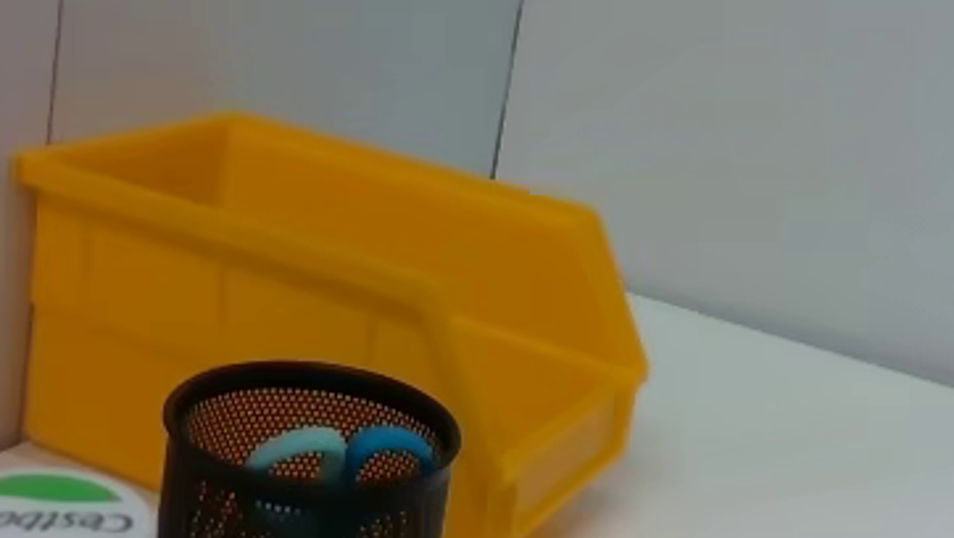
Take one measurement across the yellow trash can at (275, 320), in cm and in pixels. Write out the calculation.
Physical span ≈ 23.8 cm
Endpoints: (34, 255), (630, 416)
Apparent span = √((630 − 34)² + (416 − 255)²) = 617 px
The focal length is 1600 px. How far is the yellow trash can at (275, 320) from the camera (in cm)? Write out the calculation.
Distance from the camera = focal length × physical span ÷ apparent span = 1600 × 23.8 ÷ 617 = 61.7 cm
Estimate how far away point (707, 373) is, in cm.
84.1
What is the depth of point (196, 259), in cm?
57.3
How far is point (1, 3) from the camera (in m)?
0.57
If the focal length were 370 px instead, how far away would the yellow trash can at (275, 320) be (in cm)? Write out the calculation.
Distance from the camera = focal length × physical span ÷ apparent span = 370 × 23.8 ÷ 617 = 14.3 cm
